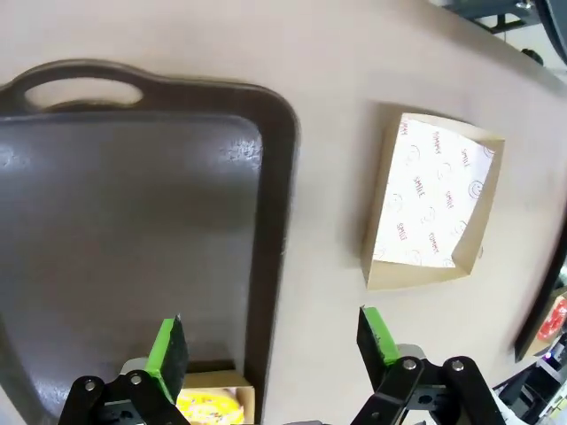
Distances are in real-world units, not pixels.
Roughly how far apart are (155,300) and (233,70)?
18.2 cm

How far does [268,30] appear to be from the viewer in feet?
0.64

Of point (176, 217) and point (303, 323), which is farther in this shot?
point (303, 323)

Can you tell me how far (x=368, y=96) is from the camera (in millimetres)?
228

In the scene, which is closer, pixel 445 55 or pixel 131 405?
pixel 131 405

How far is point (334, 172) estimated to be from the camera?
24.2 centimetres

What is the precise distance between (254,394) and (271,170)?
0.20 m

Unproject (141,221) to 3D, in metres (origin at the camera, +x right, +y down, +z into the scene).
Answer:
(-0.101, 0.004, 0.213)

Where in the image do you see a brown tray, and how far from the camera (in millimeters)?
[134,230], 213 millimeters

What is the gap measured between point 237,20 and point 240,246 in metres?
0.16

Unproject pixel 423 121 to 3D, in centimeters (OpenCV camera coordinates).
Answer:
(11.3, -7.6, 23.4)

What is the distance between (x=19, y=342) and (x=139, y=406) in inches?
10.29

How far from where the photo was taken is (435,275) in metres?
0.28

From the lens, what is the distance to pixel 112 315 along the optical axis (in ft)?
0.75

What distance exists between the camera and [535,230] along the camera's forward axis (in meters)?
0.35

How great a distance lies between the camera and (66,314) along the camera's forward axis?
0.716ft

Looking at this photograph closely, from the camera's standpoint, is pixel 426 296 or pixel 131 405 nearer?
pixel 131 405

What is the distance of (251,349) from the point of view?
0.896 feet
